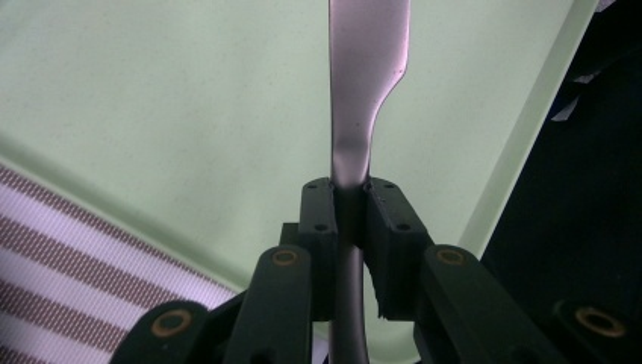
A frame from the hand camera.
The estimated depth of the point at (127, 146) from the camera is 15 cm.
For the point at (326, 155) versus the point at (568, 222), the deeper object is the point at (568, 222).
The distance from the camera to the point at (173, 272) is 16 cm.
The depth at the point at (49, 307) is 15 cm.
The nearer to the camera, of the point at (2, 200) and the point at (455, 208), is the point at (2, 200).
Measured point to point, the point at (173, 272) and the point at (568, 222) are 26 cm apart.
